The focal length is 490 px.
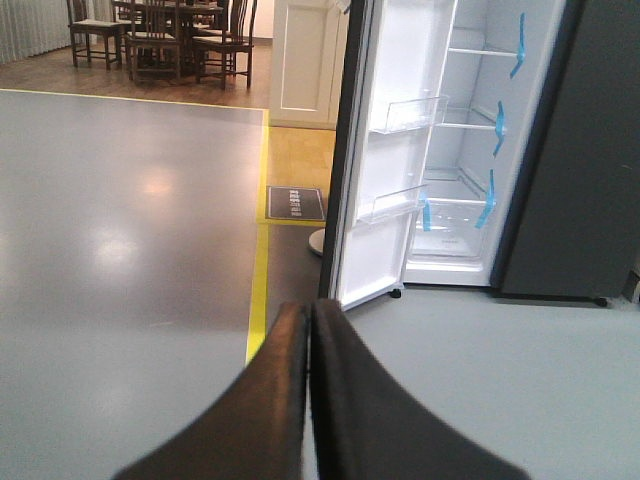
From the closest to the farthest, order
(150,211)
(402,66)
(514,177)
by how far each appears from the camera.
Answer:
1. (402,66)
2. (514,177)
3. (150,211)

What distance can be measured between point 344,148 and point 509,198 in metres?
0.735

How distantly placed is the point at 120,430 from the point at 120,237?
1048mm

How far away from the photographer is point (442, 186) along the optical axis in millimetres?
2122

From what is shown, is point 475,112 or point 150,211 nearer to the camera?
point 475,112

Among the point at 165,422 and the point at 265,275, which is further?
the point at 265,275

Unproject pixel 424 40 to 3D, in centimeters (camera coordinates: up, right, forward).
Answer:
(50.0, 32.5, 140.1)

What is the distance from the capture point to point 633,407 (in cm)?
140.4

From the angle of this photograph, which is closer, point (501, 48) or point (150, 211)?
point (501, 48)

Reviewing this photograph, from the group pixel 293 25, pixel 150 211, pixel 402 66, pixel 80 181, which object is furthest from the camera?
pixel 293 25

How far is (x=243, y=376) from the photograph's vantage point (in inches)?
3.45

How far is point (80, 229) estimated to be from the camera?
6.998 ft

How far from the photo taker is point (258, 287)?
182.2cm

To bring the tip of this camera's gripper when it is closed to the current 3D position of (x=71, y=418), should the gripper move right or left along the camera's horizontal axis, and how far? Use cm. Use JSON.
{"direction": "left", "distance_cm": 58.3}

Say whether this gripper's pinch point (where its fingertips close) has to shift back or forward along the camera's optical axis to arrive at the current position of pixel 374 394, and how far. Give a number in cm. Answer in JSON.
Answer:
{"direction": "back", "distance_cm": 4.3}

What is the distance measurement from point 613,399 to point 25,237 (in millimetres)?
2161

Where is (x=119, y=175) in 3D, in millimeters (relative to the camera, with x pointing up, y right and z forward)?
(233, -1045, 2740)

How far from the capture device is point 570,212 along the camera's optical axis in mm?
1715

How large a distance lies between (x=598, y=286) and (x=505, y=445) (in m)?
0.901

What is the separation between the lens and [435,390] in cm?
140.7

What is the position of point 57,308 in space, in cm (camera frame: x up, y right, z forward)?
(-29.6, -81.8, 162.0)

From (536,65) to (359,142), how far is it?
27.78 inches

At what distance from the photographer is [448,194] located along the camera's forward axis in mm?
2118

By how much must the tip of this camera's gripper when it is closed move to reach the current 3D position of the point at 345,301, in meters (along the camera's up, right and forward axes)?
(-0.243, 0.118, 1.486)

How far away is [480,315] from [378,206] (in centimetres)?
61.0

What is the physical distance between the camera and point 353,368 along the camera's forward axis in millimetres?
86

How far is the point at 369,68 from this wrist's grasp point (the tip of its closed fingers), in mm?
1238
